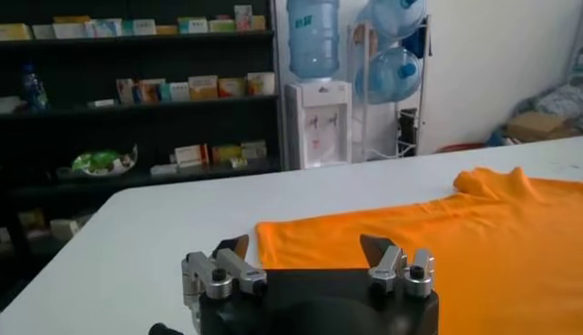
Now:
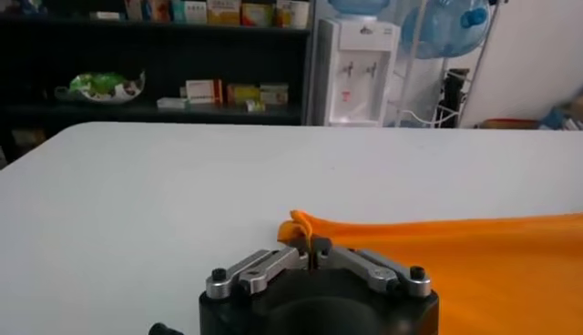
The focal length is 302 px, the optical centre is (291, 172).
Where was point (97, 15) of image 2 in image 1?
[95, 103]
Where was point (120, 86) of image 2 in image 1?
[118, 160]
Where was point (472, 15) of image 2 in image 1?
[405, 68]
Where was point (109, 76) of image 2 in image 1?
[107, 152]
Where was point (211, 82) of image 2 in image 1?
[198, 146]
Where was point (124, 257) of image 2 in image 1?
[182, 256]
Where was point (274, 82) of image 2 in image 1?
[253, 139]
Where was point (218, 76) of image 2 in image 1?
[203, 141]
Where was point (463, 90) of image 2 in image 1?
[415, 126]
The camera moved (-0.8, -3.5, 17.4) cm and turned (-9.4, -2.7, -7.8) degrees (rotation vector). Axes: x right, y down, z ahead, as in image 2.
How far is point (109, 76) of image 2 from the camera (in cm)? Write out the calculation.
Same point in image 1: (107, 152)
Lens distortion: small
With the camera's turn undone = (107, 152) rotated by (9.4, 2.7, 7.8) degrees = (128, 78)
Disparity in x = 128 - 109 = 19 px
Pixels from centre = 128 - 291 = -163 px
Depth = (focal length * move right - pixels from centre * move ahead) / disparity = (302 * (-0.8) - (-163) * 17.4) / 19 = (-241.6 - (-2836.2)) / 19 = 2594.6 / 19 = 136.6 cm
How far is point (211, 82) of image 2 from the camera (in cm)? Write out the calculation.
Same point in image 1: (198, 146)
Lens distortion: small
With the camera's turn undone = (198, 146) rotated by (9.4, 2.7, 7.8) degrees = (219, 84)
Disparity in x = 219 - 211 = 8 px, too small to triangulate
Depth ≈ 152.0 cm
